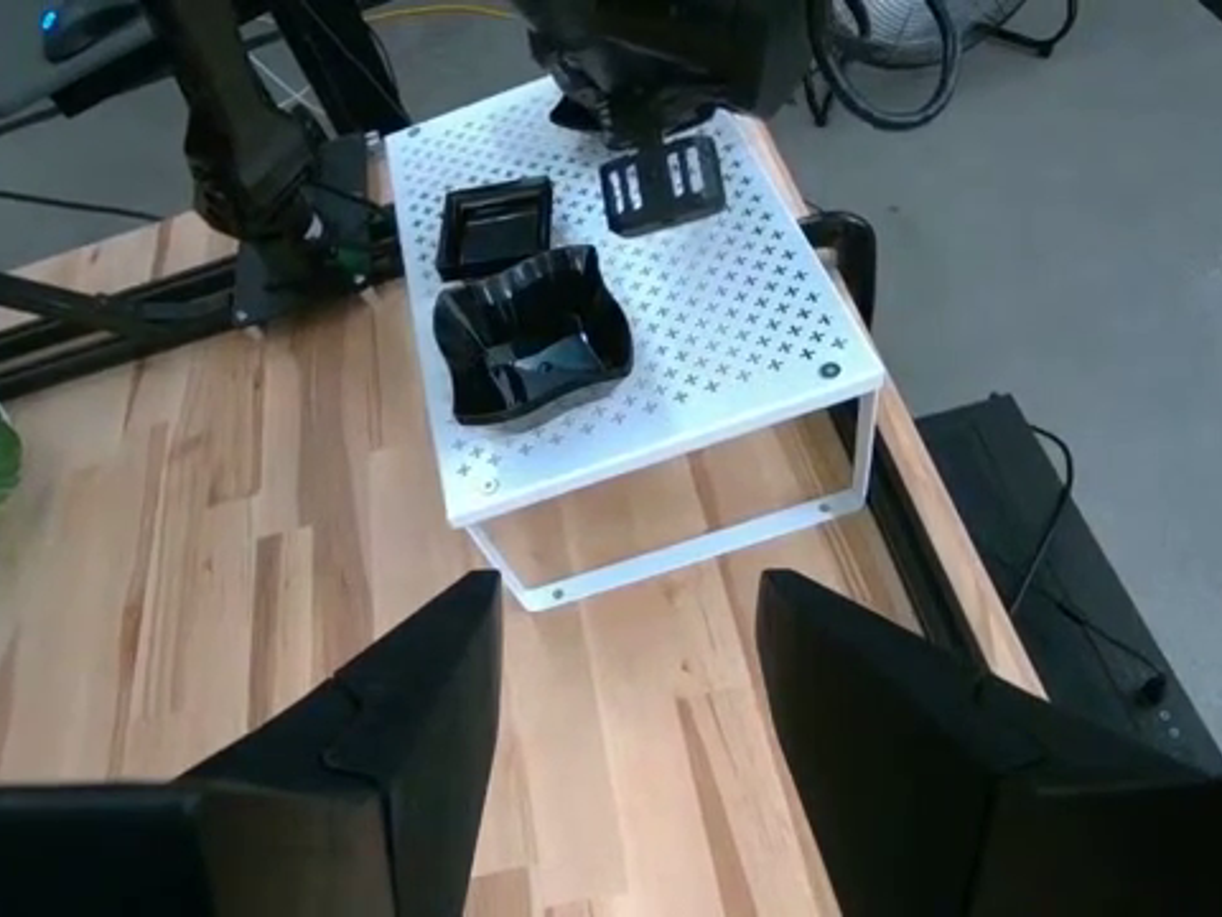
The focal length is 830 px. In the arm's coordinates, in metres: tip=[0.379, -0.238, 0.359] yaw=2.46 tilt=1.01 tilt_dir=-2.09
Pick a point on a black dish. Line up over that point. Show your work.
Black dish: pixel (533, 334)
Spot straight below the gripper: below the image
Offset right in the image ~ -0.079 m
Offset up in the image ~ 0.256 m
Image right, in the arm's axes = (cos(yaw), sin(yaw)) = (cos(2.46), sin(2.46)) = (-0.777, 0.630)
Image up, in the arm's axes = (-sin(yaw), cos(yaw)) = (-0.630, -0.777)
Move = offset right * image right + offset up * image up = -0.079 * (-0.777, 0.630) + 0.256 * (-0.630, -0.777) = (-0.100, -0.249) m
Goal = tip + move = (0.379, -0.238) + (-0.100, -0.249) = (0.279, -0.487) m
Length of the move = sqrt((-0.100)**2 + (-0.249)**2) = 0.268 m
Lined up before the move (within 0.02 m)? 0.268 >= 0.02, so no
